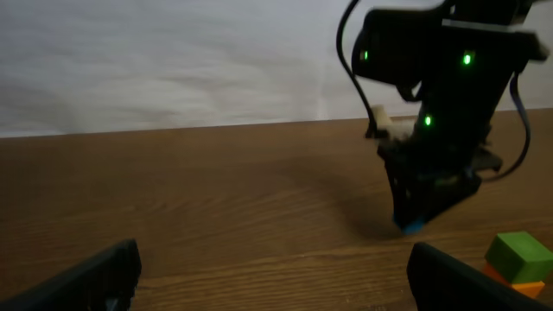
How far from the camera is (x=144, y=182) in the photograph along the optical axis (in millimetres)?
440

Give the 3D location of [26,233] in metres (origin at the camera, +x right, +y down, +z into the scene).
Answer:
(-0.299, 0.095, 0.340)

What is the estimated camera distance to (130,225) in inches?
14.06

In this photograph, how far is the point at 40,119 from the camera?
21.78 inches

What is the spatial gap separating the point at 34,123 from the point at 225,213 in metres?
0.466

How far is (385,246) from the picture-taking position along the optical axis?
0.340 m

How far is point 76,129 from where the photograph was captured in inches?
22.75

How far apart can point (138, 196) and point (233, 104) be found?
29.5 cm

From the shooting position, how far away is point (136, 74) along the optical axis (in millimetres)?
551

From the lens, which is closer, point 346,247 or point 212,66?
point 346,247

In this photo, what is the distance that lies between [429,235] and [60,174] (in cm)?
56.1

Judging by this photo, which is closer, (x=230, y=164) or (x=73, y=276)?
(x=73, y=276)

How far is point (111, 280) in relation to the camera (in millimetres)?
83

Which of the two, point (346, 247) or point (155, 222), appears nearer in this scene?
point (346, 247)

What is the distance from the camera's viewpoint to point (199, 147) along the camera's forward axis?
549 mm

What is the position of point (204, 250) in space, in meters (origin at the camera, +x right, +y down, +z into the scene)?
(-0.077, 0.110, 0.328)

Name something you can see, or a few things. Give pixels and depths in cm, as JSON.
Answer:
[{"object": "white wall", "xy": [173, 61], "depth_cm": 55.3}, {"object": "blue cube", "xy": [412, 227], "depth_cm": 32.8}, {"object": "green cube", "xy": [518, 256], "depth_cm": 21.2}]

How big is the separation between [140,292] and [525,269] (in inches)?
13.13
